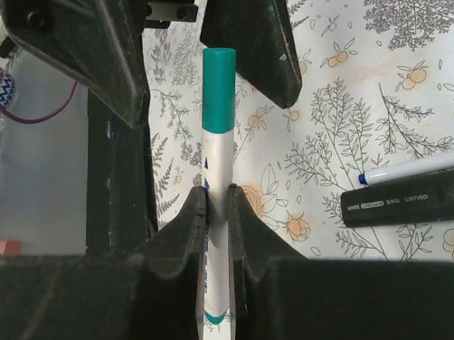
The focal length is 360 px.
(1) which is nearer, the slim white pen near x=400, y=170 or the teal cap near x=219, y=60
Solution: teal cap
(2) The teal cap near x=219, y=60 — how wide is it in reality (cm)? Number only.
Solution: 1
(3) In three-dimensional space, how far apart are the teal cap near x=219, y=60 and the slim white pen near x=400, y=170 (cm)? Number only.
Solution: 15
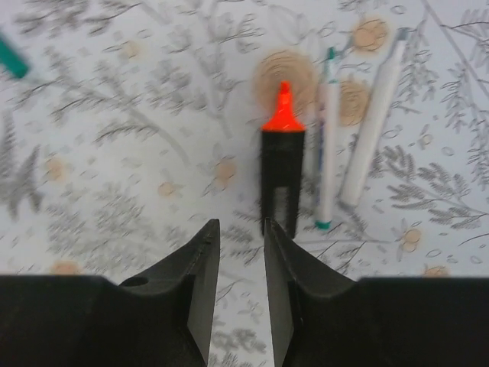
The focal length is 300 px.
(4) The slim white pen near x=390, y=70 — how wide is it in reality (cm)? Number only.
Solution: 1
